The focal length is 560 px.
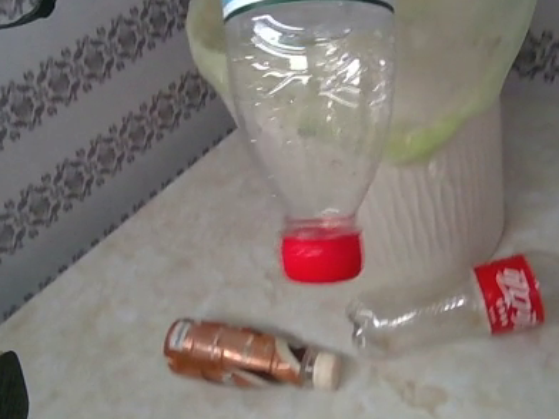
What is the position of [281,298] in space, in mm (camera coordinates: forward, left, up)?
(622, -3, -96)

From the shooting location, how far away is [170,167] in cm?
93.9

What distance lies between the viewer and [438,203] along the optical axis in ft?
1.526

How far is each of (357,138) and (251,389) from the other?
0.400 metres

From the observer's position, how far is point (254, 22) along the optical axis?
197 millimetres

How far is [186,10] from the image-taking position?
869mm

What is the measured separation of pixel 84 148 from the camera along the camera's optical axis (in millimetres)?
828

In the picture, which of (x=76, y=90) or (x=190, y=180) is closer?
(x=76, y=90)

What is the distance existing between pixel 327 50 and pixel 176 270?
1.822 ft

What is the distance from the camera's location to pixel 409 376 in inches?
19.81

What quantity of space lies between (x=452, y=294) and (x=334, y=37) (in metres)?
0.363

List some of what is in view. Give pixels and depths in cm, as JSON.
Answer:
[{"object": "cream bin", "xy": [447, 148], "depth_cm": 43.0}, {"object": "bottle", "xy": [310, 34], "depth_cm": 19.5}]

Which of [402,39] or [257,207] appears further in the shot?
[257,207]

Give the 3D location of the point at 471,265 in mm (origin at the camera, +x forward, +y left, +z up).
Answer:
(539, -184, -54)

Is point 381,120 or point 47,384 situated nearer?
point 381,120

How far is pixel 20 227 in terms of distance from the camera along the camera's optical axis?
0.800m

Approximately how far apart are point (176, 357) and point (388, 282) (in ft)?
0.694

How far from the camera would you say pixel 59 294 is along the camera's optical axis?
0.759 metres
